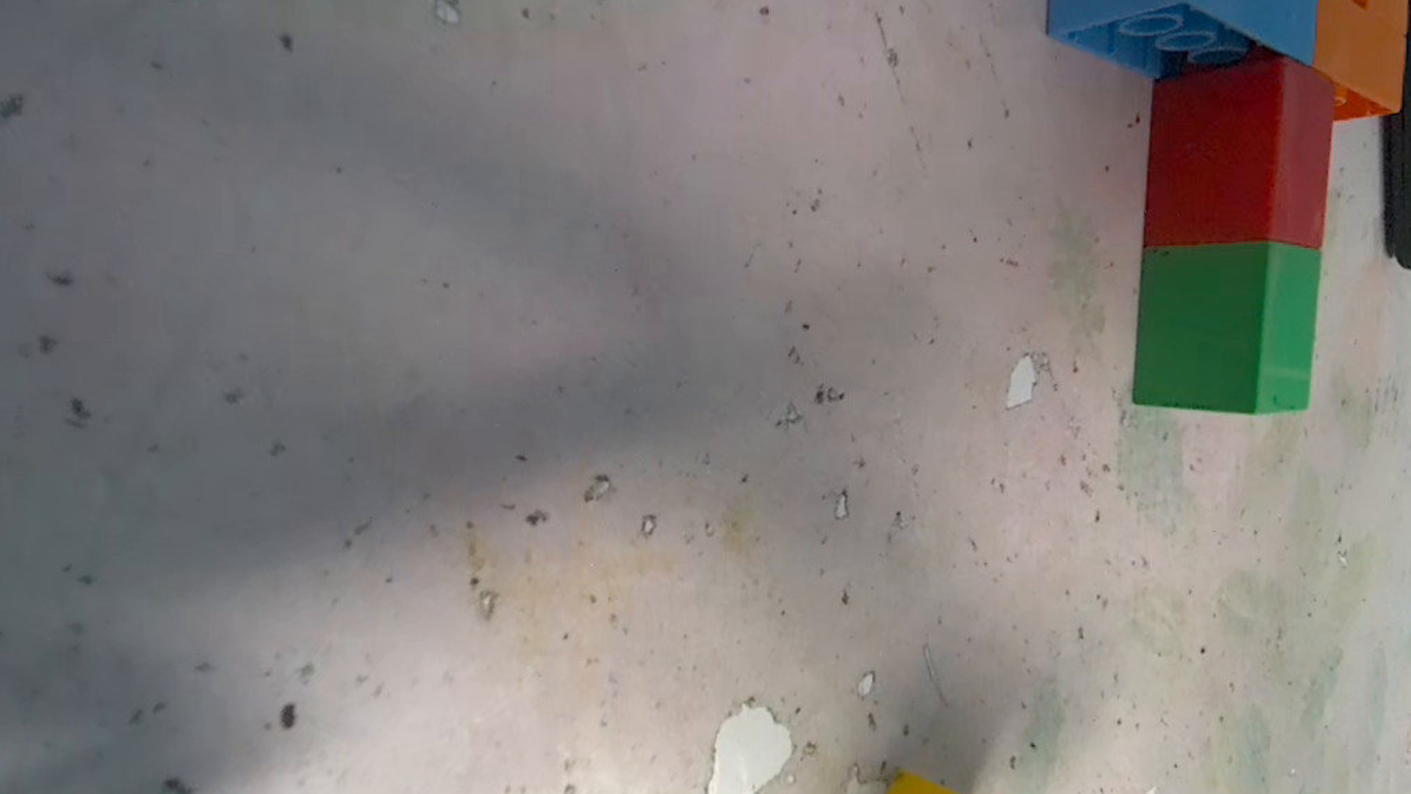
[request] For a 7 cm opening, is the green brick at (1231, 301) narrow enough? Write 1 for yes and 0 for no.
[reply] 1
